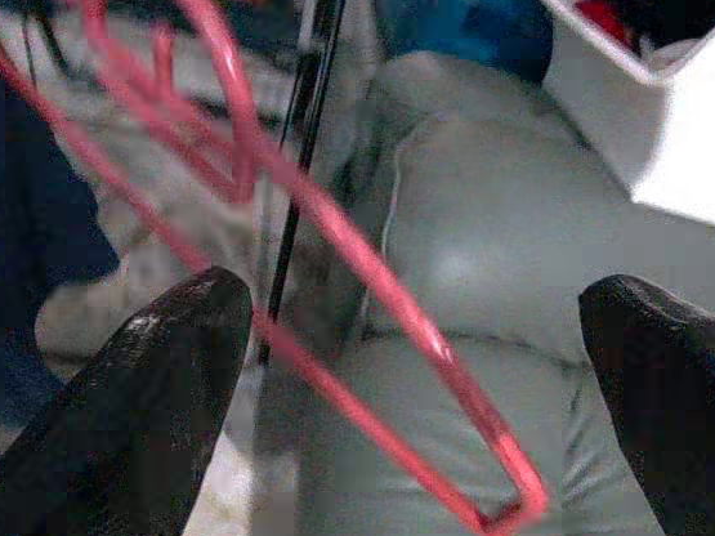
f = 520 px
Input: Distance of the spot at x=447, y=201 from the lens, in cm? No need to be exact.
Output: 51cm, roughly.
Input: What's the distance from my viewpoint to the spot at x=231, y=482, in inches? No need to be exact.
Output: I'd estimate 33in.
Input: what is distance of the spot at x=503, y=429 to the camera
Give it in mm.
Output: Around 117mm.
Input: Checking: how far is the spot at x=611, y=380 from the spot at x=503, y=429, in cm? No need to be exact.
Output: Around 3cm.
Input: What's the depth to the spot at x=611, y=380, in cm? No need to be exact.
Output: Estimated at 9cm.
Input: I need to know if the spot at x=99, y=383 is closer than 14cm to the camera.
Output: yes
